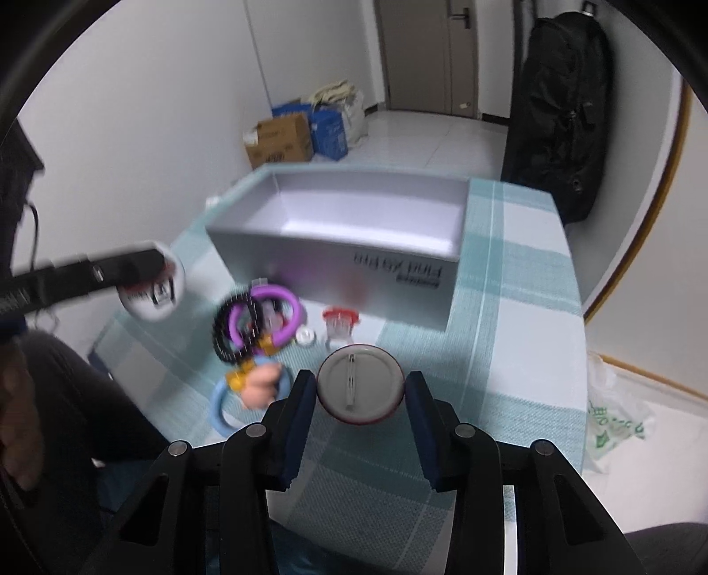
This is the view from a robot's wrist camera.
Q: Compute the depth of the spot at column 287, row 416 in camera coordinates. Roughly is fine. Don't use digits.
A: eight centimetres
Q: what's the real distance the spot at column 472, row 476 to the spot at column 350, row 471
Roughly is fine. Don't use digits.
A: nine centimetres
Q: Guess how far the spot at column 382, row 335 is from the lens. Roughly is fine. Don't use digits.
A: eighteen centimetres
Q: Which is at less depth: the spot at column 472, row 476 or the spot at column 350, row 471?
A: the spot at column 472, row 476
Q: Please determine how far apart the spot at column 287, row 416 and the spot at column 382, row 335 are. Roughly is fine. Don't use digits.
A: ten centimetres
